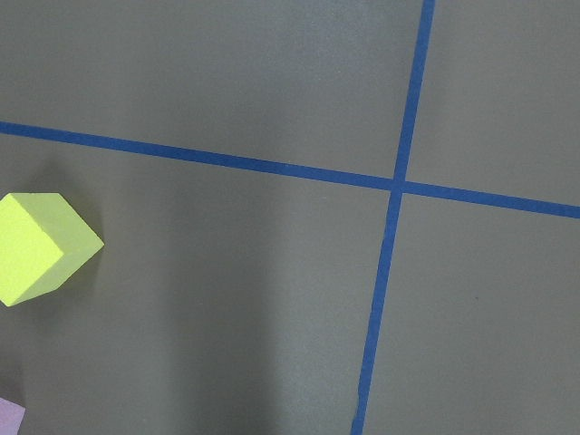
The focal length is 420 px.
Is the spot at pixel (316, 322) out past 29 inches from the camera? (Y/N)
Answer: N
Camera distance of the spot at pixel (300, 322)? [inches]
Answer: approx. 14.2 inches
Determine whether the spot at pixel (517, 252) is located at a distance greater than 5.6 inches from the camera. (Y/N)
Answer: Y
Along the viewing direction, how far away is the spot at pixel (300, 48)? [inches]
Answer: approx. 13.7 inches
